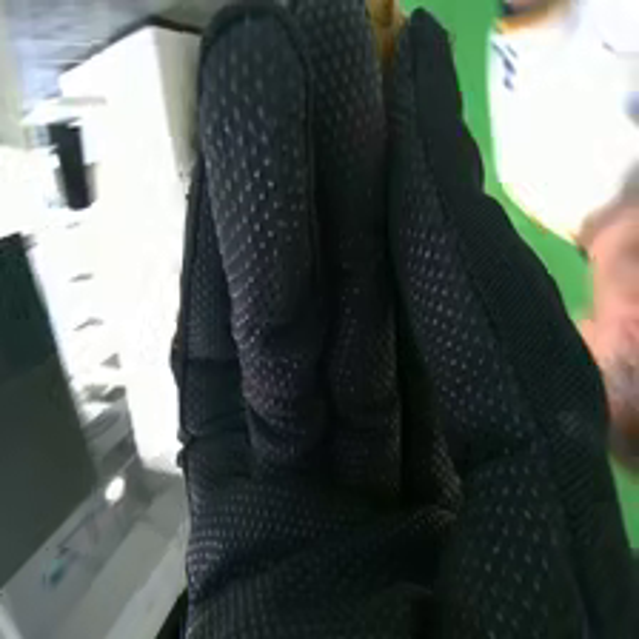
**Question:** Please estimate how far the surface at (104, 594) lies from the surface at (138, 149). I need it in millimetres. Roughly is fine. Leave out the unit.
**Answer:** 1757

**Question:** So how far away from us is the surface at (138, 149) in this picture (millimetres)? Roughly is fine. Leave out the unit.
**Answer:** 1799

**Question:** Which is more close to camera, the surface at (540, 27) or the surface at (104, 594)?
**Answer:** surface at (540, 27)

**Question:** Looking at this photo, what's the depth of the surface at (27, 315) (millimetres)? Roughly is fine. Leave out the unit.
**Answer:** 633

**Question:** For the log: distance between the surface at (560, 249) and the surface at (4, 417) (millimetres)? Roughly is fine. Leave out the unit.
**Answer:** 1135

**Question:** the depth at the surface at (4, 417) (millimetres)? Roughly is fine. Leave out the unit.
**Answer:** 584

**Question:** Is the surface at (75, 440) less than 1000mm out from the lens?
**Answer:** yes

